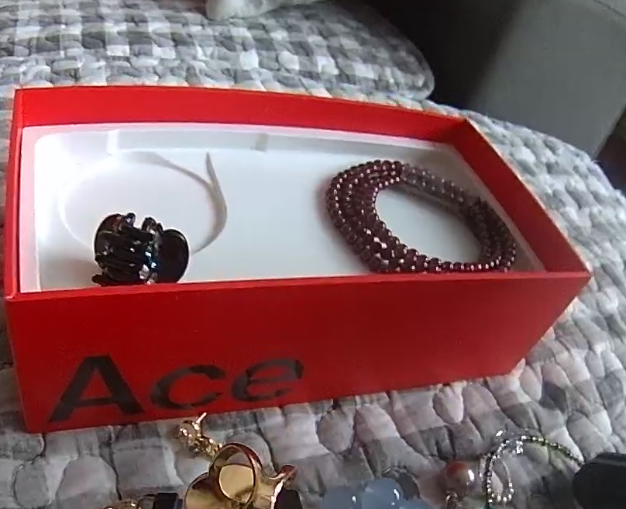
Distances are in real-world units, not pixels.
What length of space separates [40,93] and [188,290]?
9.5 centimetres

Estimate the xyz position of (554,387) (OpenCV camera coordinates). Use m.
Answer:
(0.103, 0.051, 0.220)

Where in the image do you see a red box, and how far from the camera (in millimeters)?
(277,327), 142 millimeters

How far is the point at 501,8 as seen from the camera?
1.355ft

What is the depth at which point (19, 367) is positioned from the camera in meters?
0.119

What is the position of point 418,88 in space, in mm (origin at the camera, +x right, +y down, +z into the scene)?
(89, -139, 456)

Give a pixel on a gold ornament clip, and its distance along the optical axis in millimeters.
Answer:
(232, 497), 111 millimeters

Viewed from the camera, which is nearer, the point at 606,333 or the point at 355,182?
the point at 355,182

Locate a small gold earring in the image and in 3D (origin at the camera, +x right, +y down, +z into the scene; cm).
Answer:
(197, 437), at (-3.3, 5.2, 15.5)

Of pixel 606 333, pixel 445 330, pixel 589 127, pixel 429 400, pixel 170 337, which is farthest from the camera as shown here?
pixel 589 127

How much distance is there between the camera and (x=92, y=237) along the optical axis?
0.155m

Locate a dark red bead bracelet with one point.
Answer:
(417, 218)

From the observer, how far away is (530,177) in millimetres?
354

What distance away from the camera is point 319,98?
0.208 meters

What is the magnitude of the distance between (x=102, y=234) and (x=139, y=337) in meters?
0.027

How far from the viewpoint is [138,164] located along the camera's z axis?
0.185m

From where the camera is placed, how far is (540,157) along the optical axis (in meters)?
0.384

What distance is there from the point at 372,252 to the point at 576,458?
4.51 inches

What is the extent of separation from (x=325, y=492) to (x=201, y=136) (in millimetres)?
125

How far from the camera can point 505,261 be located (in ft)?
0.641

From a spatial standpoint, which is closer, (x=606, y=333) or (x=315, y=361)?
(x=315, y=361)
